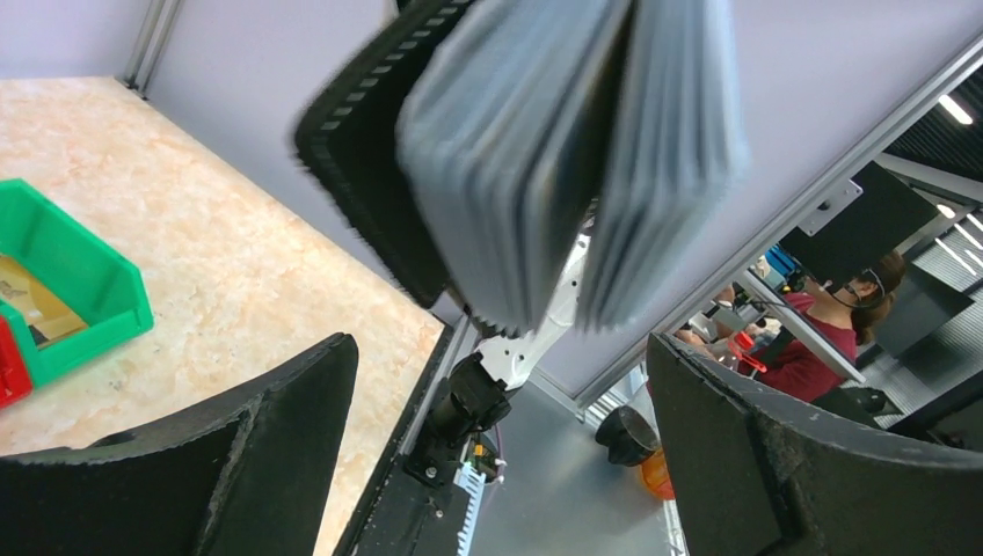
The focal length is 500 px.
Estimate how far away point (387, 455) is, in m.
0.627
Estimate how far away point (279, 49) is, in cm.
84.4
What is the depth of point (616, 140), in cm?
7.1
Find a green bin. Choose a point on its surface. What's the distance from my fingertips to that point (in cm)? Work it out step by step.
Where the fingertips would meet: at (499, 343), depth ≈ 14.9 cm
Green bin: at (77, 265), depth ≈ 49.5 cm
Ahead = object depth - fingertip depth = 49.5 - 14.9 = 34.6 cm
Right of the fingertips ≈ -42.3 cm
Down from the fingertips ≈ -3.2 cm
Straight-line distance = √(ahead² + right² + down²) = √(34.6² + (-42.3)² + (-3.2)²) = 54.7 cm
